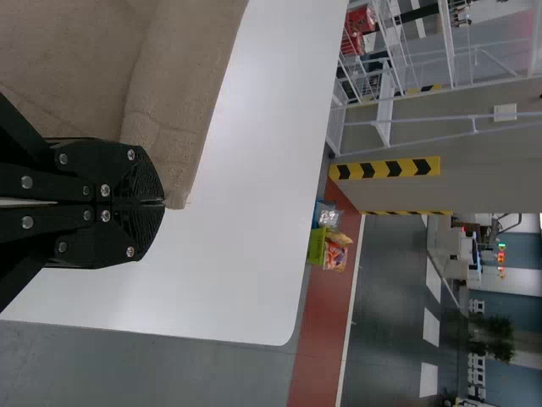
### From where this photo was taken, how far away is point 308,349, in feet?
Approximately 7.6 feet.

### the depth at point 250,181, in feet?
Point 250,181 sits about 1.6 feet away.

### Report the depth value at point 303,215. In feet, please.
The camera is 2.0 feet from point 303,215.

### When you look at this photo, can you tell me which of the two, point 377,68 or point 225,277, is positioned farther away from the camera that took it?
Looks like point 377,68.

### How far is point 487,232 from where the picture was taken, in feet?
It's roughly 33.0 feet from the lens.

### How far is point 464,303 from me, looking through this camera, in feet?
It's 37.8 feet away.

